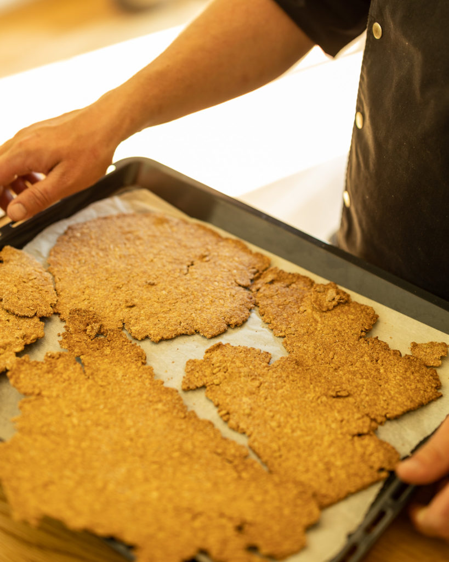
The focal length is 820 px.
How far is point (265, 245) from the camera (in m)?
0.809
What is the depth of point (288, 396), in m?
0.660
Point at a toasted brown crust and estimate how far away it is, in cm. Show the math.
Position in the image: (154, 275)
Edge pixels: (48, 260), (249, 285)
Apparent size = sqrt((249 - 48)^2 + (285 - 260)^2) = 203 px
True size: about 19.0 cm
Distance from the camera = focal length * true size / apparent size = 820 * 19.0 / 203 = 76.7 cm
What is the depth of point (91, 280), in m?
0.758
